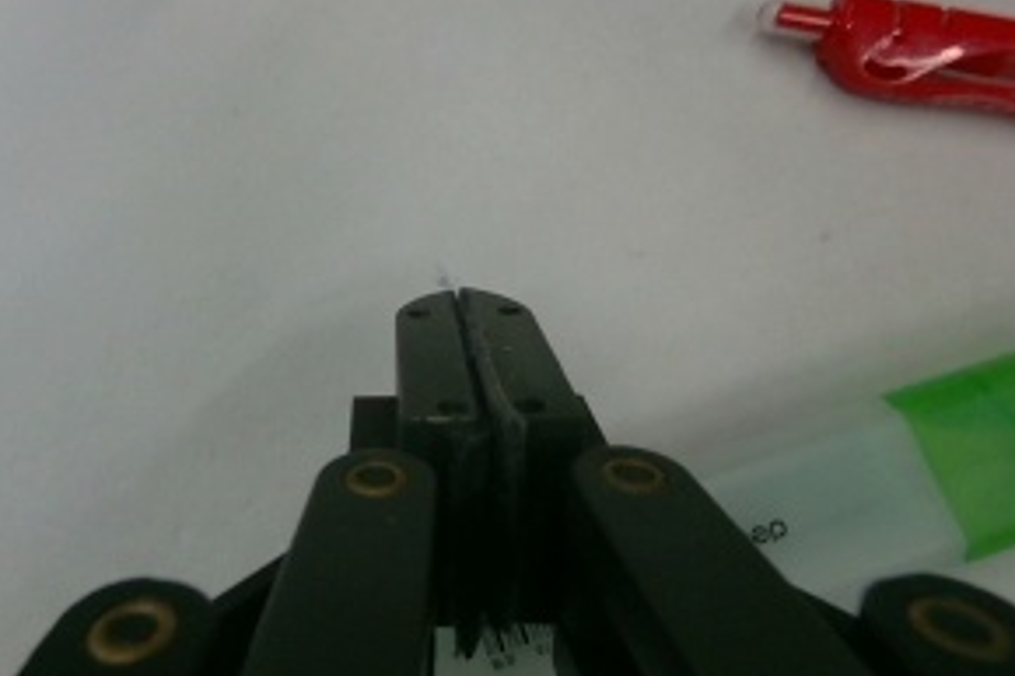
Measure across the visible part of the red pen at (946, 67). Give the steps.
True span ≈ 1.6 cm
Edges: (940, 105), (957, 8)
Apparent span = sqrt((957 - 940)^2 + (105 - 8)^2) = 98 px
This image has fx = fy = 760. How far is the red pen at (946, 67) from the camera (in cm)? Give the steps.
Depth = focal length * true span / apparent span = 760 * 1.6 / 98 = 12.4 cm
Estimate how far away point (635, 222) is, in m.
0.13
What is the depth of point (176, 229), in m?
0.13
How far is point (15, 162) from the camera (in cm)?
13.8
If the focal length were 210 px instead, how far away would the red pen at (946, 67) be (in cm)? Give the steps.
Depth = focal length * true span / apparent span = 210 * 1.6 / 98 = 3.4 cm
